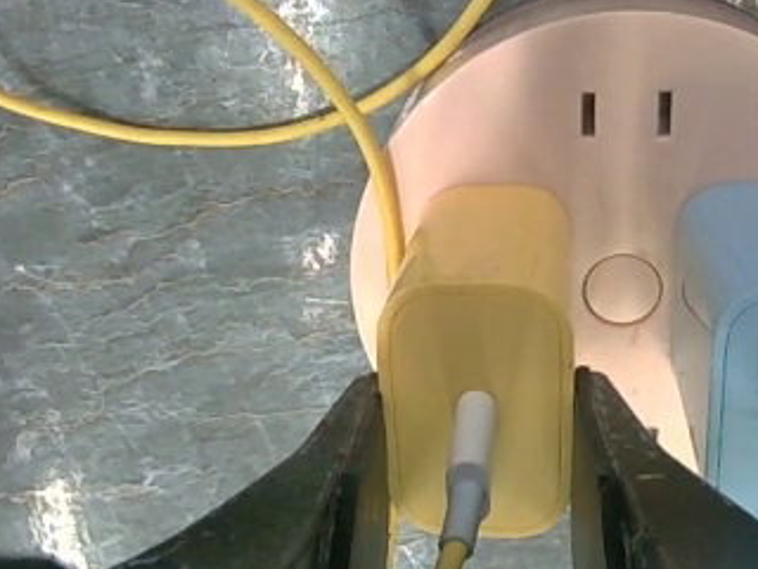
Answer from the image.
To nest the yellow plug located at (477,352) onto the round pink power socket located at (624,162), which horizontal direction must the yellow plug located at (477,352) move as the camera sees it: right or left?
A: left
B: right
B

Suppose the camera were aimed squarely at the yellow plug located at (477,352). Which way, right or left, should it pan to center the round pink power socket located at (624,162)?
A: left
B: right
B

